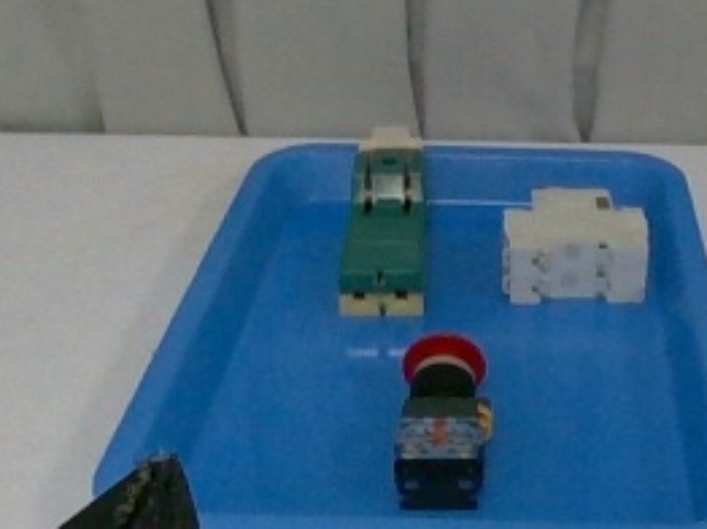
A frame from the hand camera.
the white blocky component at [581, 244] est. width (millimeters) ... 76
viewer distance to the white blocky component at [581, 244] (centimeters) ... 57.6
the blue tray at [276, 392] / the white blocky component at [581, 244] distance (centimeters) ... 17.6
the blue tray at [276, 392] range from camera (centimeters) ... 52.3
